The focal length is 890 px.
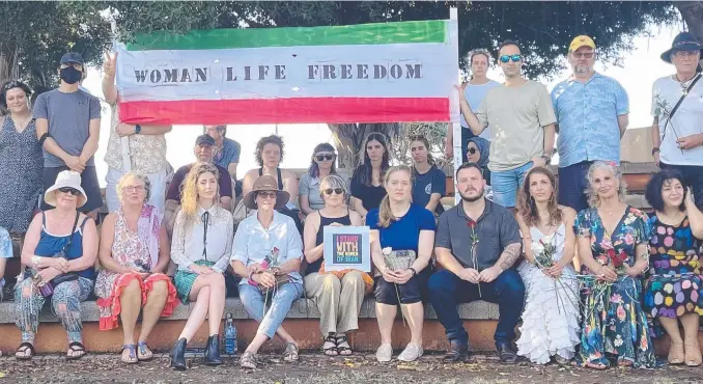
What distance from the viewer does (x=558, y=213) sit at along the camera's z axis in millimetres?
6949

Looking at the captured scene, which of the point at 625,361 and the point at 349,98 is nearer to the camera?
the point at 625,361

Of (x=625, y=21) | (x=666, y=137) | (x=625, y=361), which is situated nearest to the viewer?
(x=625, y=361)

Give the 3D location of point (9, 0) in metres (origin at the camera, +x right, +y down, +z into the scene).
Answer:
(-3.30, -1.85, 8.55)

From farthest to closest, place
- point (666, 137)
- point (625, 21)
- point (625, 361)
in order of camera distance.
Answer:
point (625, 21)
point (666, 137)
point (625, 361)

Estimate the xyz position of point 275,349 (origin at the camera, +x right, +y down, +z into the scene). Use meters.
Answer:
(-0.61, 1.25, 7.07)

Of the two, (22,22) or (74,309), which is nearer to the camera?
(74,309)

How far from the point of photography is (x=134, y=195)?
23.6 ft

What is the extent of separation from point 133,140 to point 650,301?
4640 mm

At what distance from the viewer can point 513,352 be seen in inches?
259

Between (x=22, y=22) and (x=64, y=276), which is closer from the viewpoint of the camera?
(x=64, y=276)

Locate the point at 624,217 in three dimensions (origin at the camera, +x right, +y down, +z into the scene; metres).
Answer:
(2.09, 0.19, 6.77)

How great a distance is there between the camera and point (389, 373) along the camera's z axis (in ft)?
20.6

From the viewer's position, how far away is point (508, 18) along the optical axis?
10156 millimetres

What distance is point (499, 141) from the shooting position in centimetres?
753

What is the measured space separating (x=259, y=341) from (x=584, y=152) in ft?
10.1

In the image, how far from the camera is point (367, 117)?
8.04 meters

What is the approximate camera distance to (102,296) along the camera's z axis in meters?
7.01

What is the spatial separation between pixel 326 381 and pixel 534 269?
1.89 meters

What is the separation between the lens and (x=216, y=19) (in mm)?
8016

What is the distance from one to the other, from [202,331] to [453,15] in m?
3.52

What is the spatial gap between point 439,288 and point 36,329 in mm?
3154

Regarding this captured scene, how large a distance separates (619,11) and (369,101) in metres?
3.81
